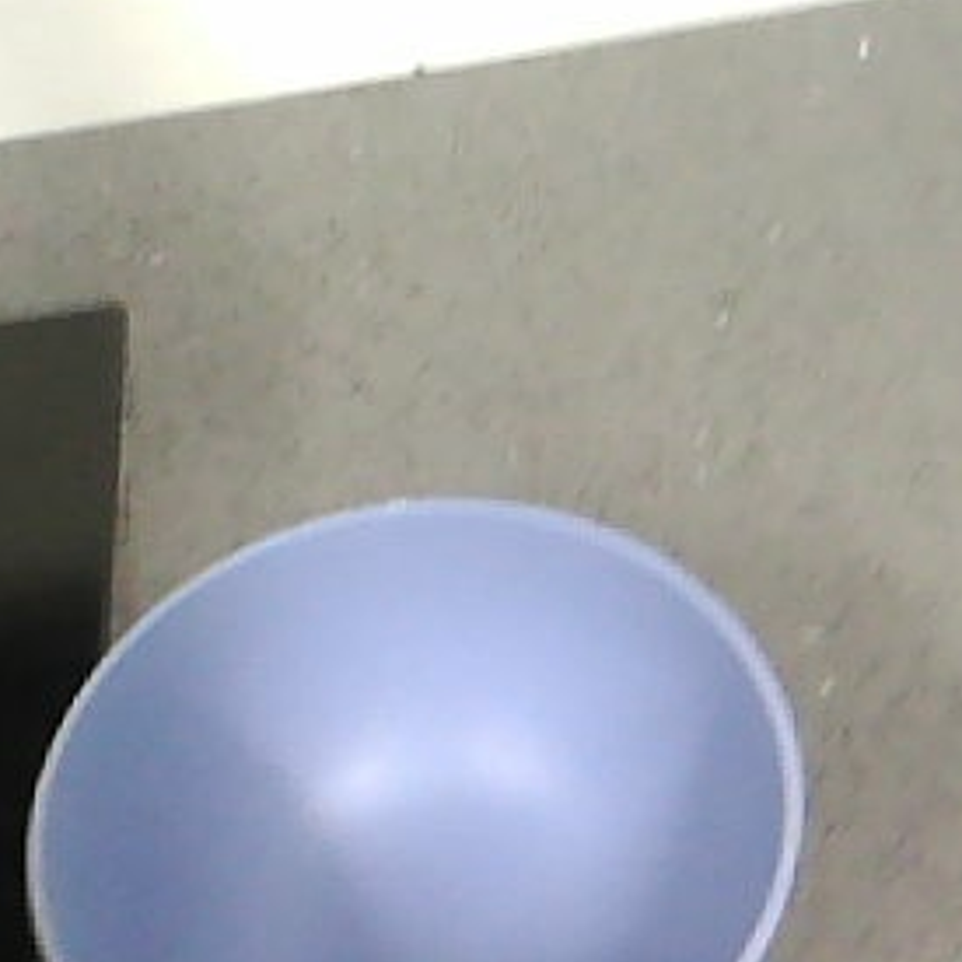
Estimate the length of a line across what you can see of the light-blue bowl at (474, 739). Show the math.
True span ~ 14.5 cm
Opposite edges: (37, 811), (799, 832)
Span in pixels = sqrt((799 - 37)**2 + (832 - 811)**2) = 762 px
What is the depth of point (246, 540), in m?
0.474
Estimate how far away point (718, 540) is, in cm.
45.0
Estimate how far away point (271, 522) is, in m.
0.477
